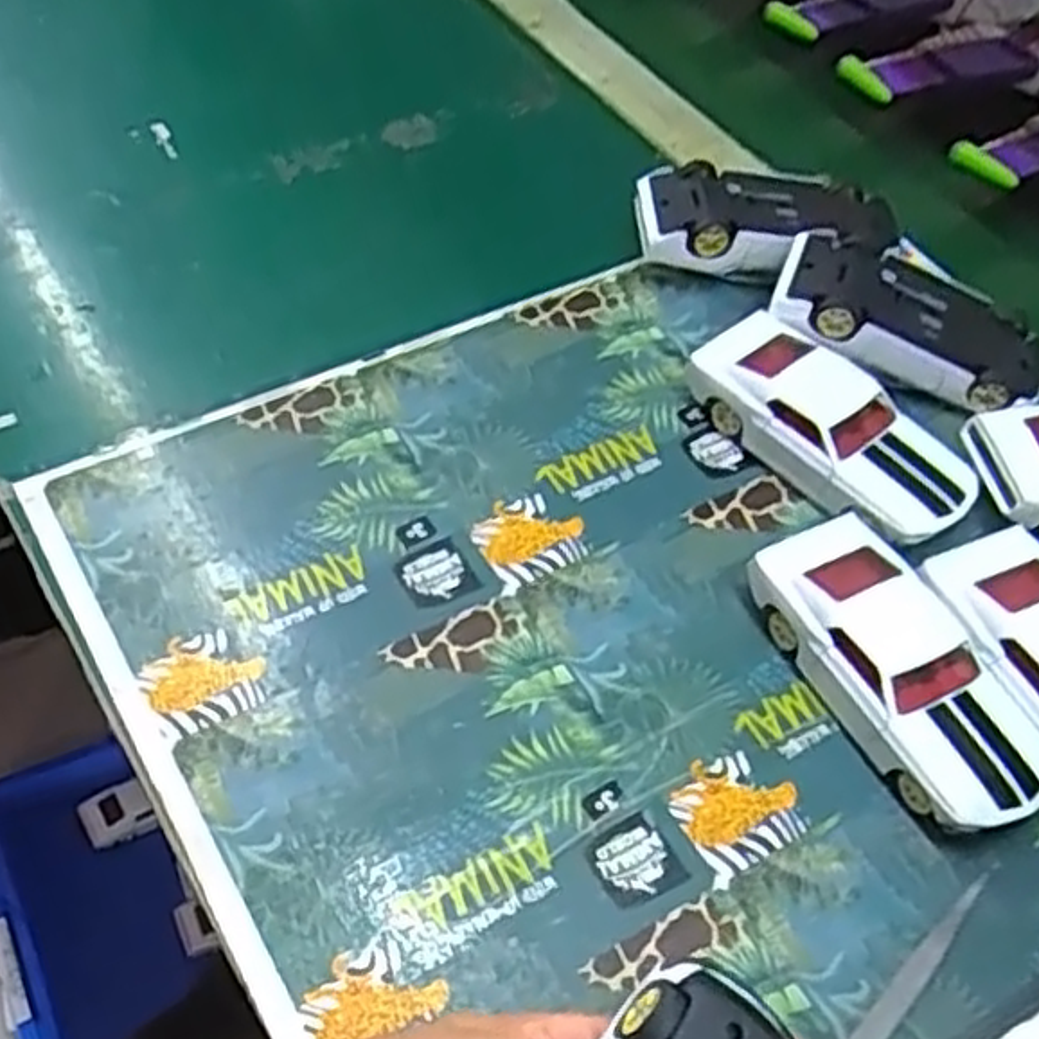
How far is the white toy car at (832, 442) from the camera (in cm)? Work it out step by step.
Opposite edges: (709, 340), (957, 524)
Real span ≈ 13.1 cm
Apparent span = √((957 − 709)² + (524 − 340)²) = 309 px
Focal length ≈ 1110 px
Depth = focal length × real span / apparent span = 1110 × 13.1 / 309 = 47.1 cm
